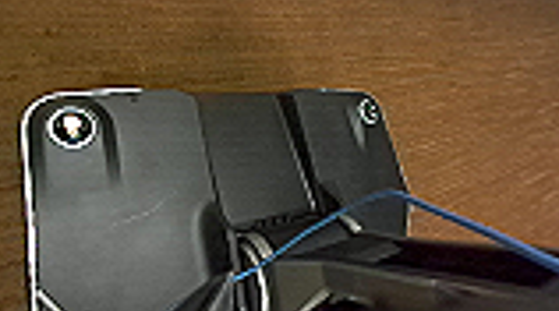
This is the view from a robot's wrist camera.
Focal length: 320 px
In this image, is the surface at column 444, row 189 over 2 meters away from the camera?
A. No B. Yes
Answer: A
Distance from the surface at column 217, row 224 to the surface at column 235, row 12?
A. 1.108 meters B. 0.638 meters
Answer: B
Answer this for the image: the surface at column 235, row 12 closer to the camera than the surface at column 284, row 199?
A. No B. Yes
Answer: A
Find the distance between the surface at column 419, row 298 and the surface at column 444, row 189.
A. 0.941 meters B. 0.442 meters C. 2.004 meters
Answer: A
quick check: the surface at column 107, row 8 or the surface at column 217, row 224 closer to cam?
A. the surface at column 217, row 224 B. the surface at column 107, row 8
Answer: A
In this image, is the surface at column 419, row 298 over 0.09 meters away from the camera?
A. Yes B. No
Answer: A
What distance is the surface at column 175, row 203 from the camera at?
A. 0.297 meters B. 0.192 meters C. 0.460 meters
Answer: C
